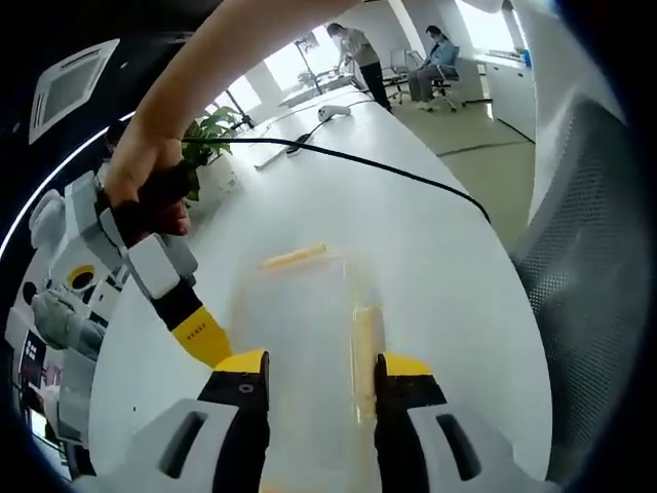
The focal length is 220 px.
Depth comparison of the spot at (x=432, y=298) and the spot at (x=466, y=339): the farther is the spot at (x=432, y=298).
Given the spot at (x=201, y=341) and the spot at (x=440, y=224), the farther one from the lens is the spot at (x=440, y=224).
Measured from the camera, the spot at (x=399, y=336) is 0.166 m away.
